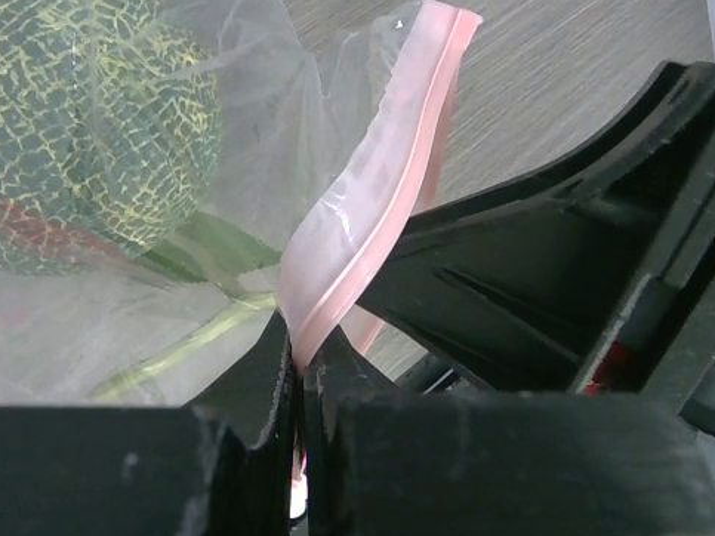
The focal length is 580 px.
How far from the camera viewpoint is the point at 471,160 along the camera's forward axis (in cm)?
41.4

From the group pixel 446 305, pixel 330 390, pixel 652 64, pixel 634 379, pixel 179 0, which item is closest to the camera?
pixel 330 390

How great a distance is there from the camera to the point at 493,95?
410mm

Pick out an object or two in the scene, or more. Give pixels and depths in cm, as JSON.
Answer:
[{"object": "green netted melon", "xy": [36, 116], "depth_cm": 22.7}]

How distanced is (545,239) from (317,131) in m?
0.19

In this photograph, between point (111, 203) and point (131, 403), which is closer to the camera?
point (111, 203)

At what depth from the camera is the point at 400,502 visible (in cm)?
3.4

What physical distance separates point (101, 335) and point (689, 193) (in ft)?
0.92

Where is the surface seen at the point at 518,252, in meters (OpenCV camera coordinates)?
(0.044, -0.004, 0.163)

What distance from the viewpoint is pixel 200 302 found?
32.6cm

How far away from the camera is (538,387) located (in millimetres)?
170

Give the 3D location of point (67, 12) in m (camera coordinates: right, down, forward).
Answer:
(-0.120, -0.105, 0.226)

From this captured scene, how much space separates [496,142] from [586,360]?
0.29m

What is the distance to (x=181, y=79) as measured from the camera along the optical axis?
25.8 centimetres

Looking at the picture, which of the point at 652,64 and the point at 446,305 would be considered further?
the point at 652,64

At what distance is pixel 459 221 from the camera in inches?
6.68

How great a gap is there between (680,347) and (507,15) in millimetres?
318

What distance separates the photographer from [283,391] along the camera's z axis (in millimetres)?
90
